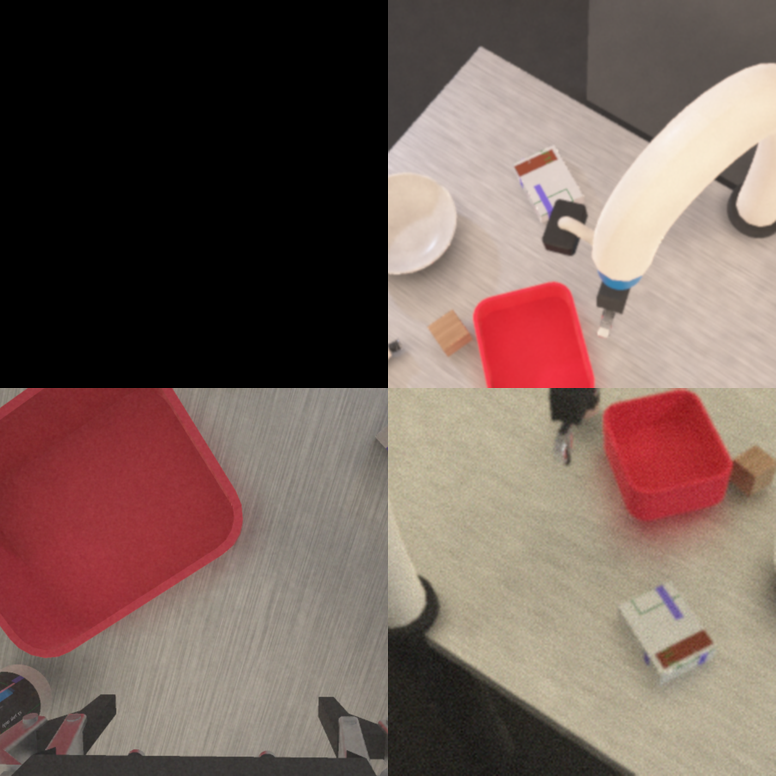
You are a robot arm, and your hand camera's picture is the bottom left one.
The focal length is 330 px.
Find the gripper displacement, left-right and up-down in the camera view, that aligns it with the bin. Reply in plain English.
Before approaching the bin, the arm must first move 10.0 cm left and 9.3 cm up.

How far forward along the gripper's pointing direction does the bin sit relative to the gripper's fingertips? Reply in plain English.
The remaining forward travel before the fingers are even with the bin is 11.7 cm.

